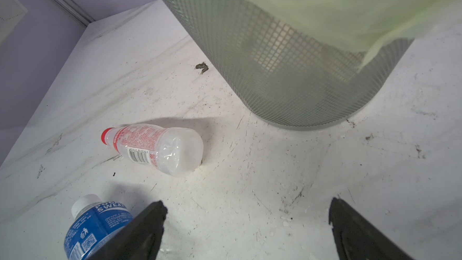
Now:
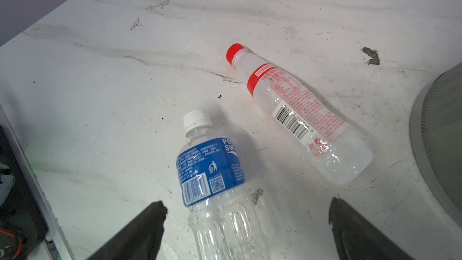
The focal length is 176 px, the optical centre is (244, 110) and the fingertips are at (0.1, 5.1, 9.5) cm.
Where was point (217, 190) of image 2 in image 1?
[89, 246]
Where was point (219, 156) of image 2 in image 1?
[90, 221]
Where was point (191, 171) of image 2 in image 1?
[70, 249]
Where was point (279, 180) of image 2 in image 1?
[171, 199]
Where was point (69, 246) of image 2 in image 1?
out of view
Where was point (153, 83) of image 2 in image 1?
[63, 205]
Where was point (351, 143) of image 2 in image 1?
[168, 140]
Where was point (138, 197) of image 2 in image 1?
out of view
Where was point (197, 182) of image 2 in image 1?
[74, 253]
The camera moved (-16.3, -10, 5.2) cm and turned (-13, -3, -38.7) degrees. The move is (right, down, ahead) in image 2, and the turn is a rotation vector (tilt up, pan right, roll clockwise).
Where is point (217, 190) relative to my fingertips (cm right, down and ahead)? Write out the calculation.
In image 1: (89, 246)
Lens distortion: small
Without the rotation = (89, 246) rotated by (13, 3, 38.7) degrees = (81, 85)
Shift in x = 81 - 217 = -136 px
Pixels from centre = 81 - 244 = -163 px
Depth = (focal length * move right - pixels from centre * move ahead) / shift = (176 * (-16.3) - (-163) * 5.2) / (-136) = (-2868.8 - (-847.6)) / (-136) = -2021.2 / (-136) = 14.9 cm
Right of the camera: about -2.3 cm
Down from the camera: about 6.3 cm
Offset = (right, down, depth) - fingertips = (-2.3, 6.3, 14.9) - (0.1, 5.1, 9.5) = (-2.4, 1.2, 5.4) cm
Between the fingers? no
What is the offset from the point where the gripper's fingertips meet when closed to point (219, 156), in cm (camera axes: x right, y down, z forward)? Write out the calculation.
In image 1: (90, 221)
Lens distortion: small
Without the rotation = (90, 221) rotated by (13, 3, 38.7) degrees = (91, 68)
Shift in x = 91 - 219 = -128 px
Pixels from centre = 91 - 244 = -153 px
Depth = (focal length * move right - pixels from centre * move ahead) / shift = (176 * (-16.3) - (-153) * 5.2) / (-128) = (-2868.8 - (-795.6)) / (-128) = -2073.2 / (-128) = 16.2 cm
Right of the camera: about -2.3 cm
Down from the camera: about 4.0 cm
Offset = (right, down, depth) - fingertips = (-2.3, 4.0, 16.2) - (0.1, 5.1, 9.5) = (-2.4, -1.1, 6.7) cm
Between the fingers? no
